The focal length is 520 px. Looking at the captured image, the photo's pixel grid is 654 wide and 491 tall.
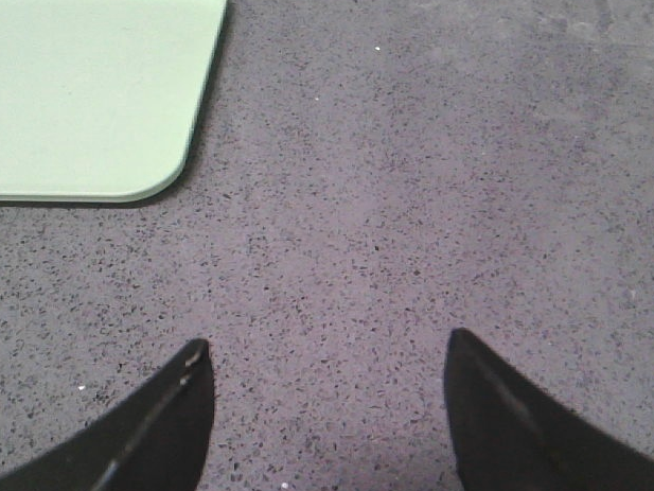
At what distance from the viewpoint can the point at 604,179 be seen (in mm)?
332

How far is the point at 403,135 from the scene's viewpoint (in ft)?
1.18

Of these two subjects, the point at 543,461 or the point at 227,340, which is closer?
the point at 543,461

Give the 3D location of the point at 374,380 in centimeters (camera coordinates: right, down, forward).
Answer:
(2.3, 6.4, 25.1)

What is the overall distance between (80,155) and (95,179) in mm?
27

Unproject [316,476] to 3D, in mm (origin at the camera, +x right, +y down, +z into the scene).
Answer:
(-4, 98, 225)

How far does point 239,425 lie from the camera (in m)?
0.24

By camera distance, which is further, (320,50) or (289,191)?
(320,50)

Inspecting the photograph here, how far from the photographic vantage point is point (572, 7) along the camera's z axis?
46.6 cm

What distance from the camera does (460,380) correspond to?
10.3 centimetres

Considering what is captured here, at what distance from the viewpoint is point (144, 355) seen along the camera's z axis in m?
0.26

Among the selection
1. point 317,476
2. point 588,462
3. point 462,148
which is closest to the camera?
point 588,462

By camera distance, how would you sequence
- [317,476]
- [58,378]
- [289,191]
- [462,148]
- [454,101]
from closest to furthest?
[317,476]
[58,378]
[289,191]
[462,148]
[454,101]

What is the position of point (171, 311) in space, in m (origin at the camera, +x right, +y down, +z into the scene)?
(-0.081, 0.034, 0.273)

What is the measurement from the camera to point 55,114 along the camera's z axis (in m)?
0.37

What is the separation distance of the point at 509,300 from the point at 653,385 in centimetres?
7.4

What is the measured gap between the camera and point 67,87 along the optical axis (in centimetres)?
38.5

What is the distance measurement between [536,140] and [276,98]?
0.19 meters

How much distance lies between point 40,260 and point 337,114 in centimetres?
21.2

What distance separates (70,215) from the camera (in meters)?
0.31

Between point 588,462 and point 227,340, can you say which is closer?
point 588,462

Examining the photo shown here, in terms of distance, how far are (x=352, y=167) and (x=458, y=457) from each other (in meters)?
0.25

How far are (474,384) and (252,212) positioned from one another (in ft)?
0.77
